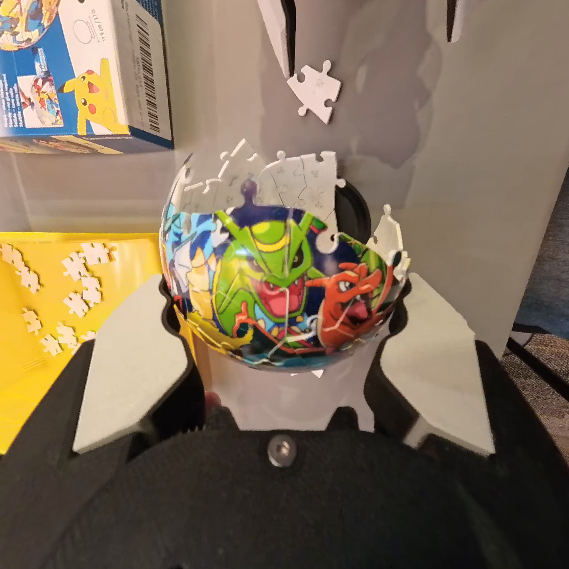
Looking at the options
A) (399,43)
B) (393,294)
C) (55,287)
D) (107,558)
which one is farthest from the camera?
(55,287)

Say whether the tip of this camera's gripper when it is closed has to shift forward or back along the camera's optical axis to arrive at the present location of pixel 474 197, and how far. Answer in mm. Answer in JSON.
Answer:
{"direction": "forward", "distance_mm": 21}

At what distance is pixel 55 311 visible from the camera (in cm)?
30.8

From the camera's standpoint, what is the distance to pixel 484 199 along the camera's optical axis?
16.3cm

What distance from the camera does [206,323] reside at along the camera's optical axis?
8.6 cm

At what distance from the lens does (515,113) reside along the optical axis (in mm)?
147

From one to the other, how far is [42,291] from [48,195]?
124mm

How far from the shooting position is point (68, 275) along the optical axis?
283 millimetres

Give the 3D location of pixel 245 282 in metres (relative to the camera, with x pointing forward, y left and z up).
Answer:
(0.071, 0.012, 0.001)

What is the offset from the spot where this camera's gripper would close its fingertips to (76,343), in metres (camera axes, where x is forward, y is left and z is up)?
(0.170, 0.273, -0.087)

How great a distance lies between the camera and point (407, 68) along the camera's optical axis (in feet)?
0.50

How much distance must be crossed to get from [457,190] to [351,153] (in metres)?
0.08

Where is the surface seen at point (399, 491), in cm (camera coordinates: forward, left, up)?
(4.3, -2.1, -3.8)

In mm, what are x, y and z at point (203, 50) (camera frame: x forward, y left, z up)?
(180, 61, 177)

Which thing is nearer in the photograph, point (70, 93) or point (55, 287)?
point (70, 93)

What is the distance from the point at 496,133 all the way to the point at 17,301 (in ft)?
1.73

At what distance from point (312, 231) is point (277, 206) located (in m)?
0.01

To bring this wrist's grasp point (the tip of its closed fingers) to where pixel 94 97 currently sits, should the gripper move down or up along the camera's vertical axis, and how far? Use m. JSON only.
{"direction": "up", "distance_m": 0.117}

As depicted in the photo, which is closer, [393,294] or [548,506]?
[548,506]

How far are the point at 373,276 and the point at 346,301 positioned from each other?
0.038 feet

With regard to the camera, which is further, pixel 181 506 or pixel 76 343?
pixel 76 343

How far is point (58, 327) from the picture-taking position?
31.4 cm

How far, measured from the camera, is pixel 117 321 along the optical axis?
0.283 feet

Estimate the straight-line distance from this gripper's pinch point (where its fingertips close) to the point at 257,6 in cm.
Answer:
18.2

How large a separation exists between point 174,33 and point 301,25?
3.89 inches

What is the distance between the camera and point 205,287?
0.08 m

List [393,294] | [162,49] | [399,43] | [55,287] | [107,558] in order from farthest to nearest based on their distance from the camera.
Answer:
[55,287] → [162,49] → [399,43] → [393,294] → [107,558]
